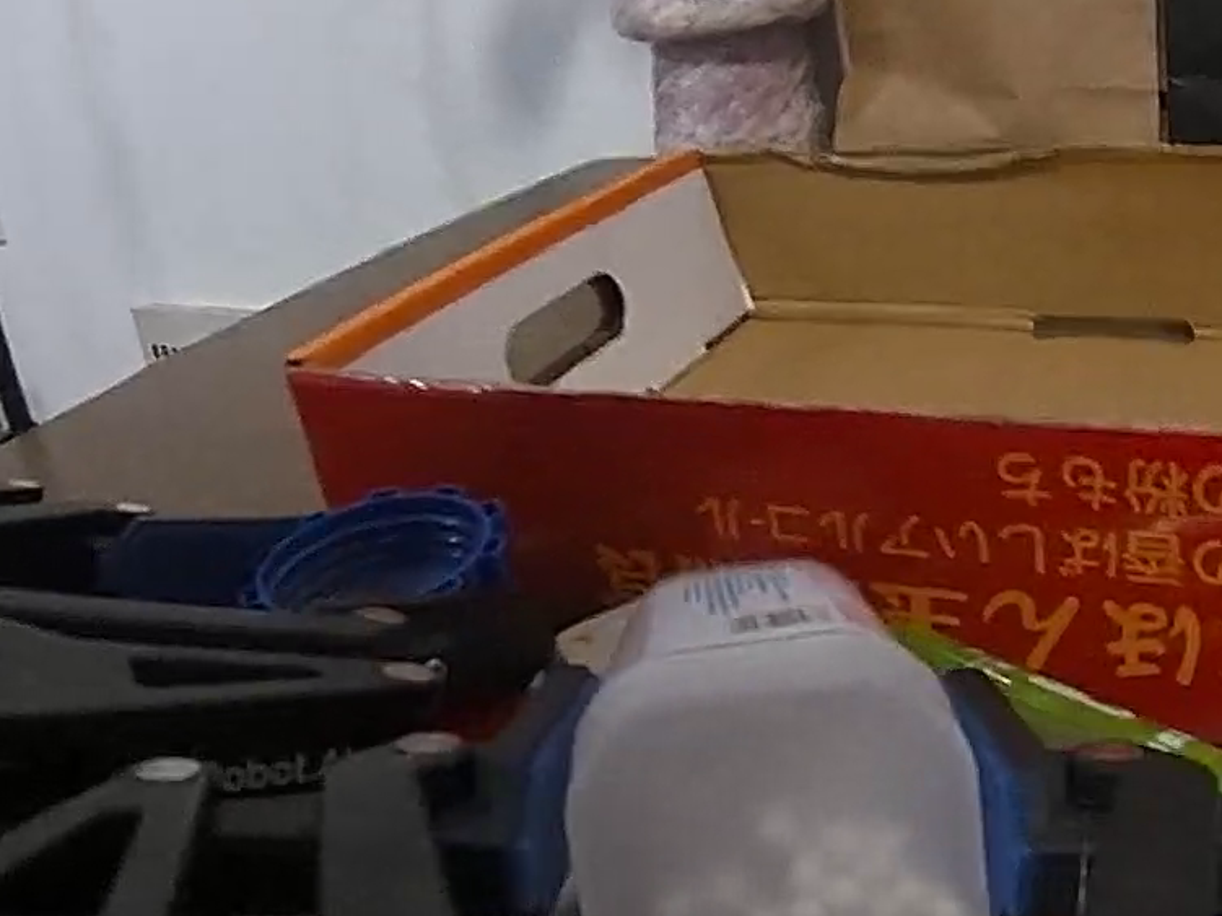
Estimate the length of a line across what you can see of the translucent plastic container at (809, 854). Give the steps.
Physical size ≈ 3.5 cm
Opposite edges: (568, 806), (976, 787)
Size in pixels = sqrt((976 - 568)^2 + (806 - 787)^2) = 408 px
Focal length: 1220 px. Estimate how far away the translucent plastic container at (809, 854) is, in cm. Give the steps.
Distance from the camera = focal length * physical size / size in pixels = 1220 * 3.5 / 408 = 10.5 cm
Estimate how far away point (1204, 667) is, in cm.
21.4
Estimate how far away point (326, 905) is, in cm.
6.9
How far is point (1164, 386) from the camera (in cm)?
37.6
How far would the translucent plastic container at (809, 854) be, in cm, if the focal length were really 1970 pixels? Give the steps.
Distance from the camera = focal length * physical size / size in pixels = 1970 * 3.5 / 408 = 16.9 cm
